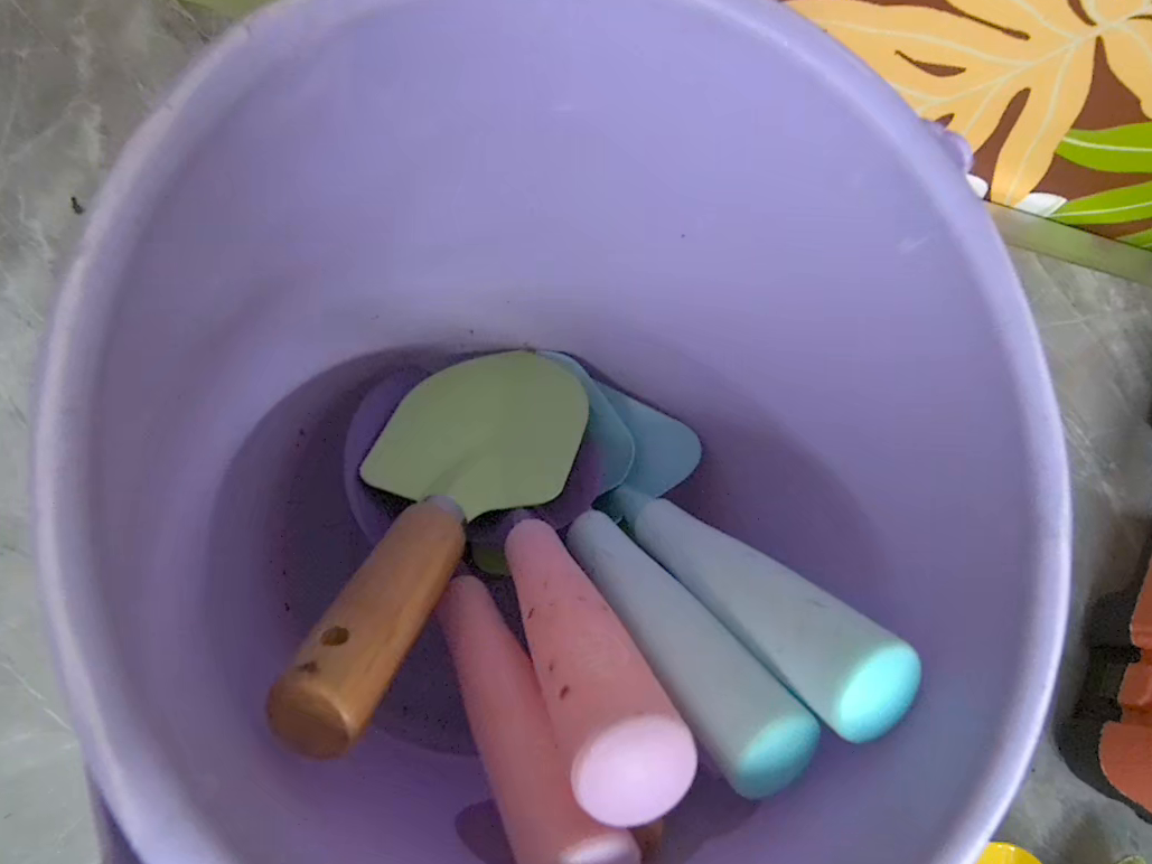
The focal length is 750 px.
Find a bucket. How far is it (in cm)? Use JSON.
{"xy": [159, 312], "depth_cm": 14.3}
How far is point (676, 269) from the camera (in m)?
0.222
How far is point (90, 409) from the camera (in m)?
0.127
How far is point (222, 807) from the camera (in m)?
0.130
